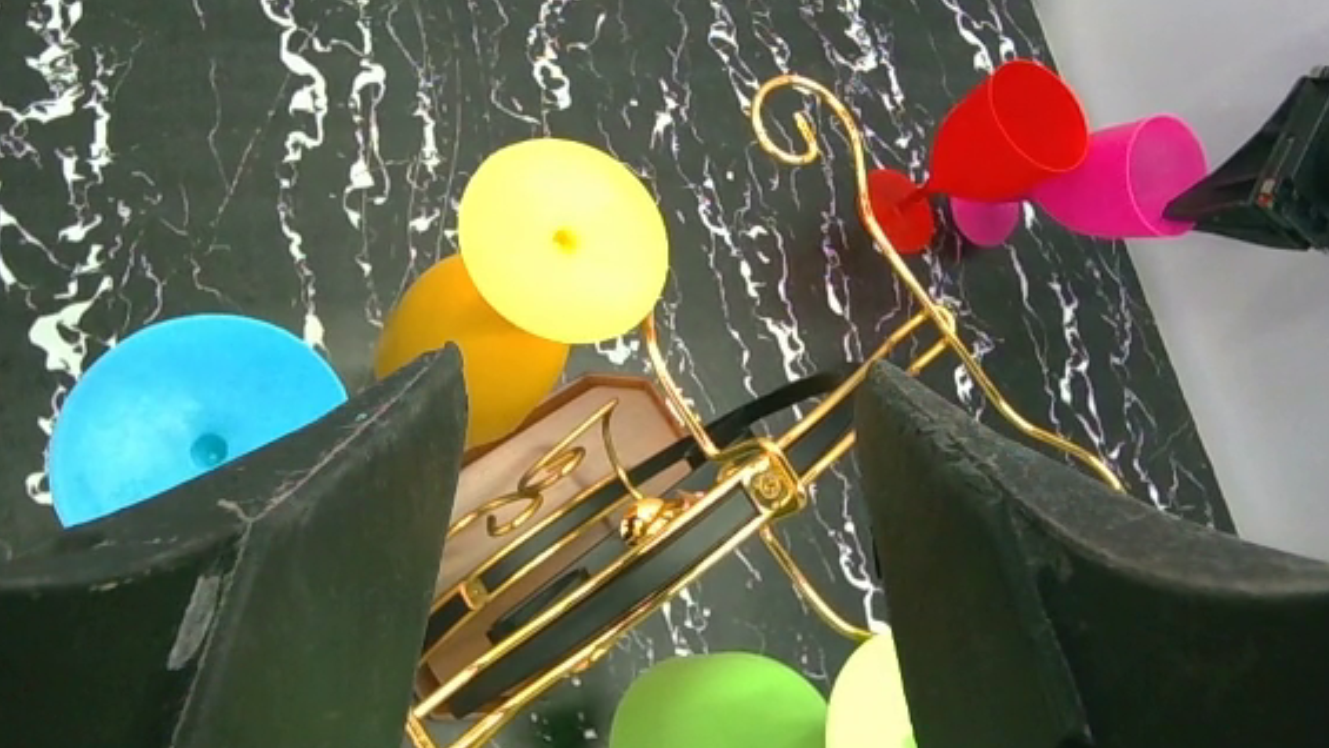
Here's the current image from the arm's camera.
(1) For the red cup at pixel (1017, 135) to be deleted by the crop, which half of the frame should be trimmed off, right or left?
Solution: right
(2) Suppose the image is cut in two down the middle and only the right piece is saved. Is the red cup at pixel (1017, 135) in the saved piece?
Solution: yes
